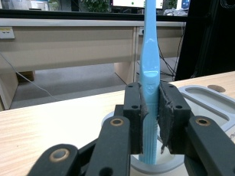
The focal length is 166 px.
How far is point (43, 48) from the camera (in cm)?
126.9
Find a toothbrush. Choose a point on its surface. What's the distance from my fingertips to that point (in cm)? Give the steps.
Where the fingertips would meet: at (151, 93), depth: about 11.2 cm
Toothbrush: at (148, 69), depth: about 9.5 cm
Ahead = object depth - fingertip depth = 9.5 - 11.2 = -1.7 cm
Right of the fingertips: about -0.3 cm
Down from the fingertips: about -1.5 cm
Straight-line distance = sqrt(ahead^2 + right^2 + down^2) = sqrt((-1.7)^2 + (-0.3)^2 + (-1.5)^2) = 2.3 cm
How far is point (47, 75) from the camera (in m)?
2.01
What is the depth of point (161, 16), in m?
1.10
